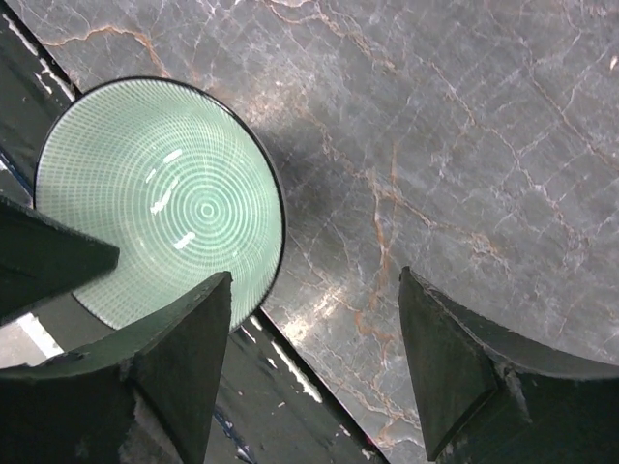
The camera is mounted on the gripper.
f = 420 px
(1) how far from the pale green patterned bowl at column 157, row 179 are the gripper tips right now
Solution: 102 millimetres in a straight line.
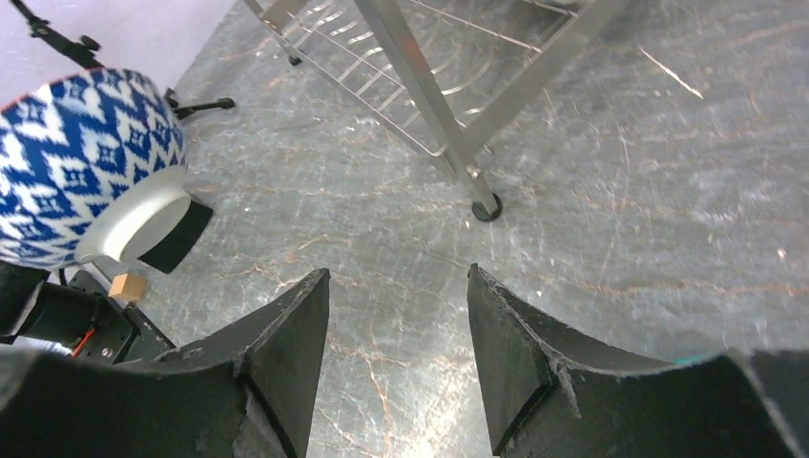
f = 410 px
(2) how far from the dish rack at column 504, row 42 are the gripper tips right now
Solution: 332 millimetres in a straight line.
